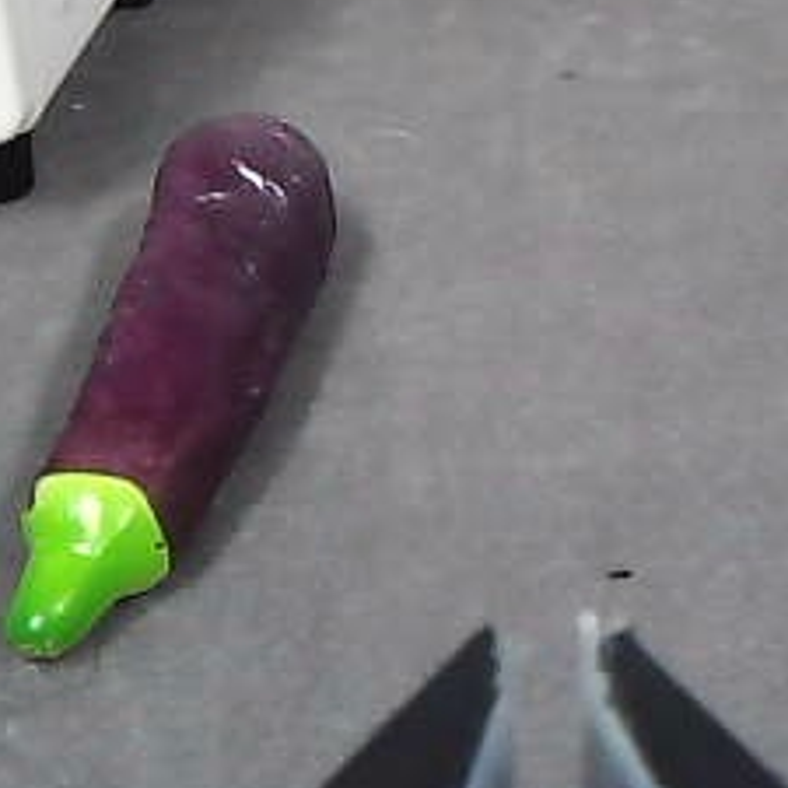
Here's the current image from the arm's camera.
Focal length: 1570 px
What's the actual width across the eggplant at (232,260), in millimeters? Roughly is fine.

~33mm

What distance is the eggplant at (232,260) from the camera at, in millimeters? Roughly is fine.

~340mm

